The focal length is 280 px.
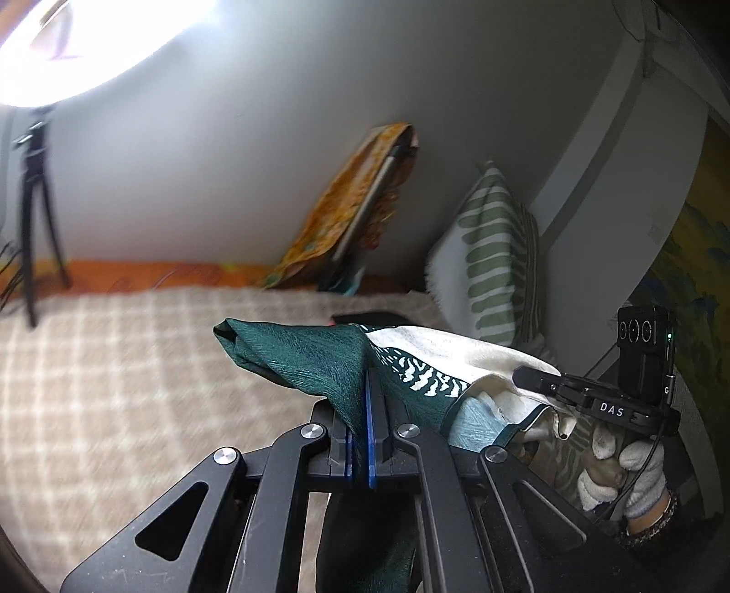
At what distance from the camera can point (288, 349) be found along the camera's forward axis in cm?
11.0

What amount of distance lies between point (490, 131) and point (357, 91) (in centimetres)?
37.5

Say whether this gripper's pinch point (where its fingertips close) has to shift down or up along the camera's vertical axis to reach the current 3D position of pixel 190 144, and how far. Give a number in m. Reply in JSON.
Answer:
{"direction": "up", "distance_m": 0.217}

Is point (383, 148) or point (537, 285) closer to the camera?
point (383, 148)

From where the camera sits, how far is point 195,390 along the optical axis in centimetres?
22.7

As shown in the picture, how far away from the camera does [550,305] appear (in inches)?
44.78

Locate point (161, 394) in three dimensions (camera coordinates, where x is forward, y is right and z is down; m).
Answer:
(0.201, -0.182, 0.086)

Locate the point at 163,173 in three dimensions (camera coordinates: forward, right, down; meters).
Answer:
(0.248, -0.232, -0.152)

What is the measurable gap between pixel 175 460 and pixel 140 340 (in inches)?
5.29

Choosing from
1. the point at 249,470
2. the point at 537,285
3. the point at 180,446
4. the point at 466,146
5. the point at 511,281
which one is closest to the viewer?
the point at 249,470

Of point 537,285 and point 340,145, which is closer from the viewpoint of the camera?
point 340,145

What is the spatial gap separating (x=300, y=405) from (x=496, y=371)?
198 millimetres

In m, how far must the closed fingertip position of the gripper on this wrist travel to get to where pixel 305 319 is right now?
0.277

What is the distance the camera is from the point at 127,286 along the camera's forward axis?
0.261 m

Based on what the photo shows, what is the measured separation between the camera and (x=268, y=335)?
114mm

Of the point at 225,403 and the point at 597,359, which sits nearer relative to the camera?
the point at 225,403

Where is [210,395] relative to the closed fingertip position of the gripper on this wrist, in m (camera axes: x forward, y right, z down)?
(0.103, -0.143, 0.056)

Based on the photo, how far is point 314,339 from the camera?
119 mm

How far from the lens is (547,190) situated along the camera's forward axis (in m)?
0.869

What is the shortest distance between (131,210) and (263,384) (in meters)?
0.271

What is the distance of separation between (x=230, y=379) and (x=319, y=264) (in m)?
0.252

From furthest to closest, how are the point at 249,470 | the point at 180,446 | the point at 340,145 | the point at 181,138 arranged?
the point at 340,145, the point at 181,138, the point at 180,446, the point at 249,470

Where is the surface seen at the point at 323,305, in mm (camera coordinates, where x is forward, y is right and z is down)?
(440, -56, 6)

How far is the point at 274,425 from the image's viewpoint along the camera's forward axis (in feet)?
0.813

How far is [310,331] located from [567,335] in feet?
4.638

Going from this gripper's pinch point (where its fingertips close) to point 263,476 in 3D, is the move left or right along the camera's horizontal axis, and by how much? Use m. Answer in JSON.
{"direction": "left", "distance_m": 0.024}

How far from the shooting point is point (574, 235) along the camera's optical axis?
1036mm
